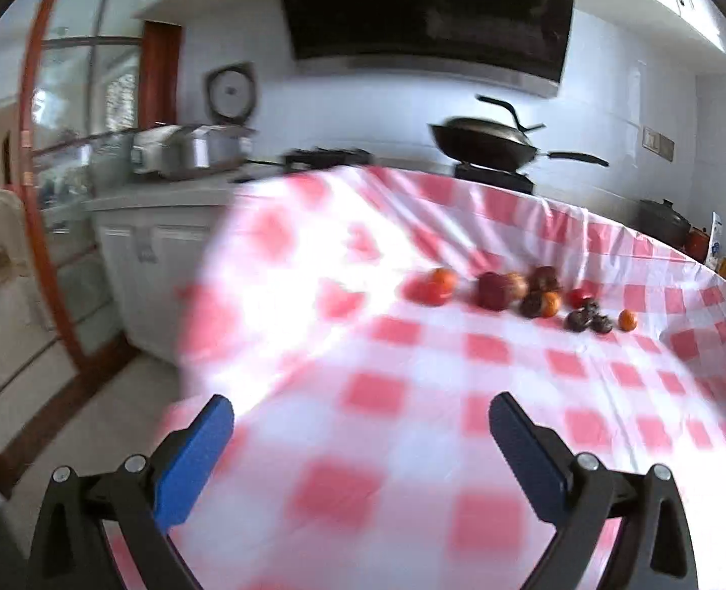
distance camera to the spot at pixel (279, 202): 32.0 cm
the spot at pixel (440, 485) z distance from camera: 21.8 cm
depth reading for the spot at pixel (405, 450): 25.1 cm
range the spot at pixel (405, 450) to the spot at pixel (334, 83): 110.5 cm
